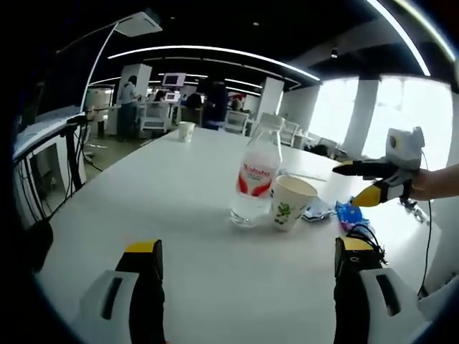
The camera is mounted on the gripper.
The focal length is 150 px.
Does the width of the bottle fall short of 5 in?

yes

If the white paper cup seen at column 294, row 193 marks the destination, how far should the bottle seen at column 262, row 159 travel left/right, up/down and forward/back as the camera sees it? (in inches) Roughly is fine. Use signs: + is left and up and forward.

[-2, -2, 1]

